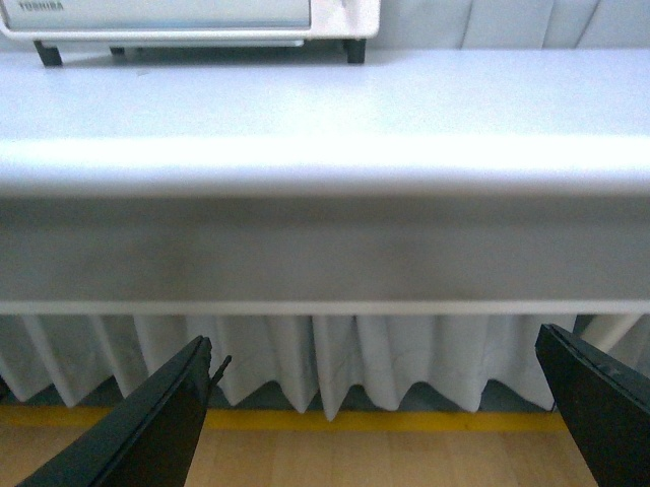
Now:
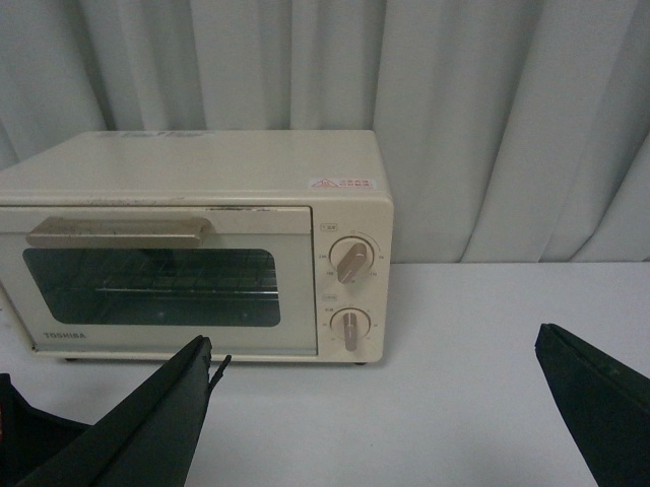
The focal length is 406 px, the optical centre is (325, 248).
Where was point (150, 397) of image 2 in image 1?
on the gripper
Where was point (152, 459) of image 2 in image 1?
on the gripper
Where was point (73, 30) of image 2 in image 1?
hidden
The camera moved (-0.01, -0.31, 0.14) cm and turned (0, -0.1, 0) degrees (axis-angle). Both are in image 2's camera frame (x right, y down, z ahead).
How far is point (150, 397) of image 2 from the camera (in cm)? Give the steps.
In image 1: it moves with the camera, so can't triangulate
Depth ≈ 7.5 cm
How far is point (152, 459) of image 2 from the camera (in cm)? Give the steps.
In image 1: it moves with the camera, so can't triangulate
Depth ≈ 7.3 cm
